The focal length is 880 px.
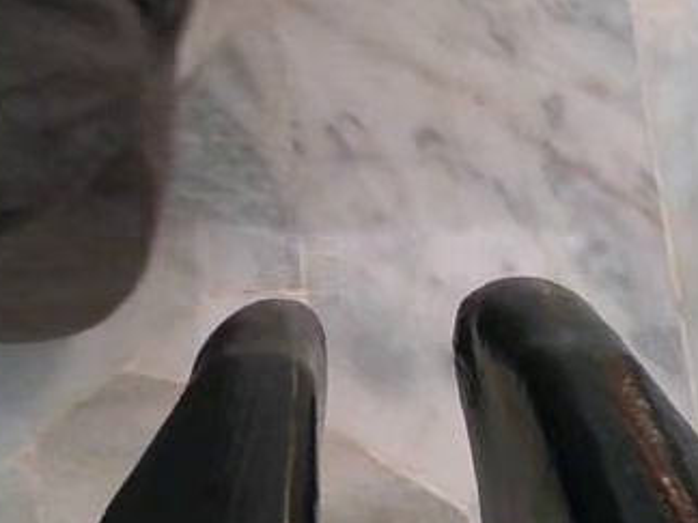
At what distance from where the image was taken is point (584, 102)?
2.602 ft

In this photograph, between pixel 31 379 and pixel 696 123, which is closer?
pixel 31 379

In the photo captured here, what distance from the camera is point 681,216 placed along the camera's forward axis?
794 mm

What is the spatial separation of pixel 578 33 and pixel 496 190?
0.166 metres

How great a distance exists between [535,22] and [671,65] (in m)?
0.131

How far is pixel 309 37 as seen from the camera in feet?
2.480

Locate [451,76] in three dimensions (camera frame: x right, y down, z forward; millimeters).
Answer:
(86, -158, 772)

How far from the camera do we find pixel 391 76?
2.498 ft

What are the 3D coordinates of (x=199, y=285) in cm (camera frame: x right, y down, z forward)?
(-12.1, 1.9, 69.4)

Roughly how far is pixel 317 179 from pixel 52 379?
0.269 m

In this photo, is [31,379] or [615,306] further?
[615,306]

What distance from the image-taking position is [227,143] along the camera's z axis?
72.5 centimetres

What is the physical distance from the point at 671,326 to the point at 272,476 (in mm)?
764

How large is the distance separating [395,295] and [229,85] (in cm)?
22.4

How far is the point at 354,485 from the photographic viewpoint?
2.251 feet

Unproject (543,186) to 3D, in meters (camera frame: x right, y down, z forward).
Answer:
(0.165, -0.063, 0.770)

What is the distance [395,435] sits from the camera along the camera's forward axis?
27.61 inches

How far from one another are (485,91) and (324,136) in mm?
149

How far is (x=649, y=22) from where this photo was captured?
822 millimetres

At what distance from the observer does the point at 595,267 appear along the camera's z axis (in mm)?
767
